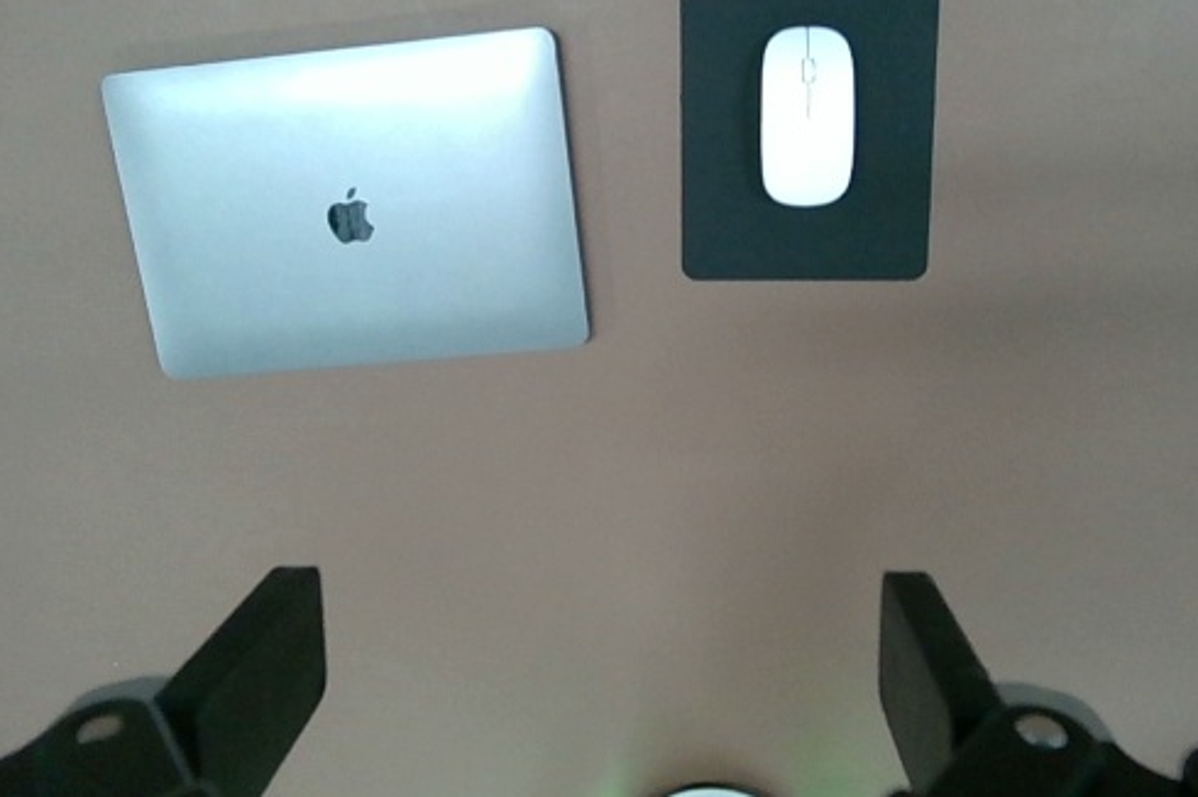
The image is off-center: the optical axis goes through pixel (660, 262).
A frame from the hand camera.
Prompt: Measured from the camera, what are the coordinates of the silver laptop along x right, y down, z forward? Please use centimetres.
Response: (-20.8, -3.9, 63.5)

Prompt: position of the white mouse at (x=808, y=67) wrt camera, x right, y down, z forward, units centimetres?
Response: (9.2, -12.2, 59.3)

